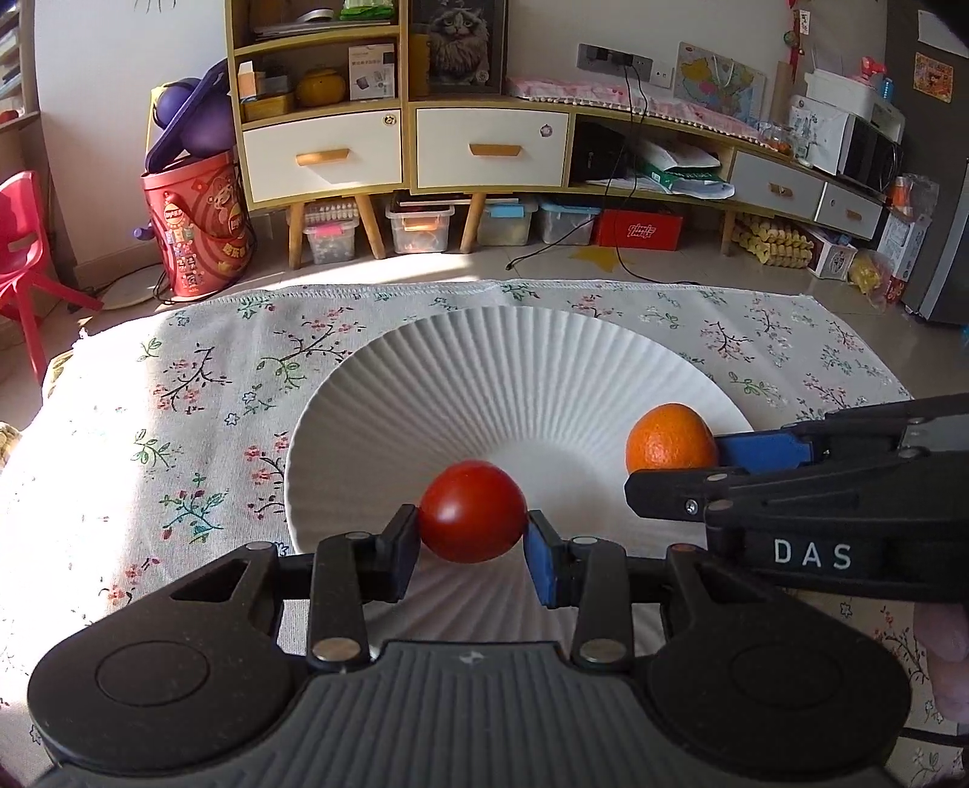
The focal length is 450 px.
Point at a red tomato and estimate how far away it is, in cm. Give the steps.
Position in the image: (472, 513)
Opposite edges: (434, 552), (509, 477)
Apparent size = √((509 - 434)² + (552 - 477)²) = 106 px
Real size ≈ 3.4 cm
Depth = focal length · real size / apparent size = 450 · 3.4 / 106 = 14.4 cm
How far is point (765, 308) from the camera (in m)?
0.380
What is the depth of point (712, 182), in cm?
102.6
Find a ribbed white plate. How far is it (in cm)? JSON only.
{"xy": [543, 395], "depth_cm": 23.7}
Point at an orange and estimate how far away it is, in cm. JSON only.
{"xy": [671, 436], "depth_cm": 15.6}
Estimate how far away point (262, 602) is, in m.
0.075
